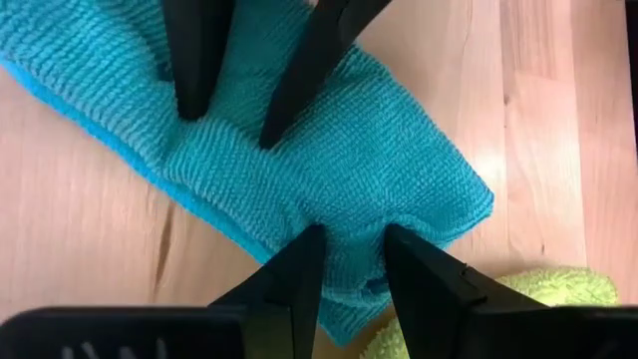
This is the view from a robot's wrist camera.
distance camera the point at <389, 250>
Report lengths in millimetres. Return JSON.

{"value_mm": 92}

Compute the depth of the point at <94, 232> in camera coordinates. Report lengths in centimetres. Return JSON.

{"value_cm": 9.0}

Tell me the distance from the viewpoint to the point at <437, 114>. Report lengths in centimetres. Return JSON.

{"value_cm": 12.5}

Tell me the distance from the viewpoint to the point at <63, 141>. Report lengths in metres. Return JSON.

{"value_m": 0.089}

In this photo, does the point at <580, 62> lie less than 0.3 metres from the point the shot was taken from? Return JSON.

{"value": true}

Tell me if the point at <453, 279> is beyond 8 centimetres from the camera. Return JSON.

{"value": false}

